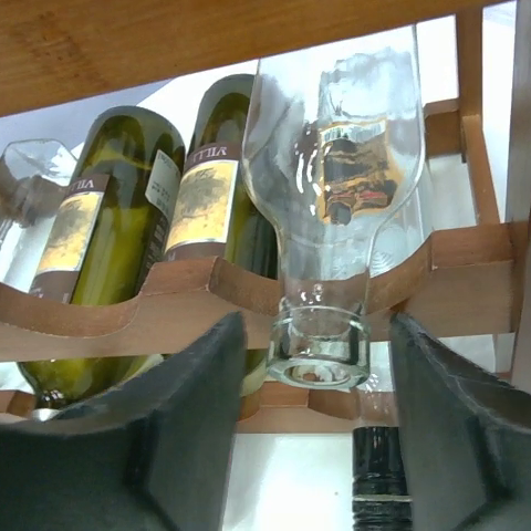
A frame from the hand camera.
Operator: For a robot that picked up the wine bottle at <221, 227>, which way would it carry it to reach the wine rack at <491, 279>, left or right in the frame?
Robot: right
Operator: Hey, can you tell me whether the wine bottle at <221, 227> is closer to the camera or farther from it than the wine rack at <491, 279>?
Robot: farther
